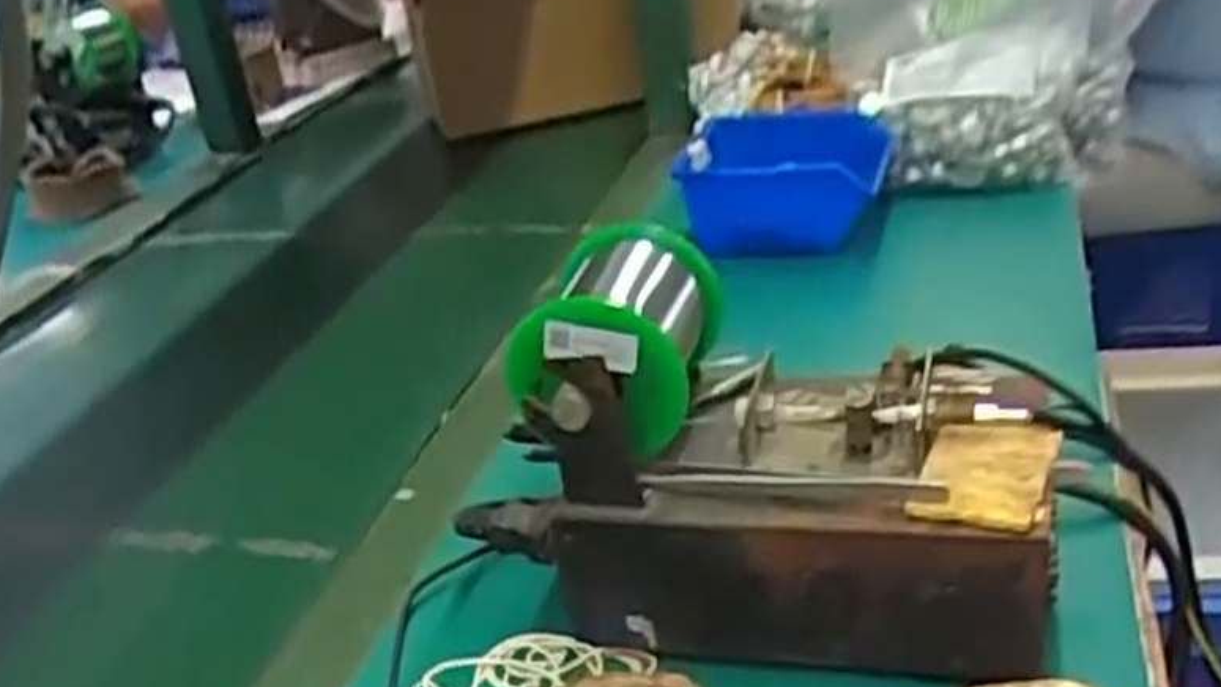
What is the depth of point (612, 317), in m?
0.435
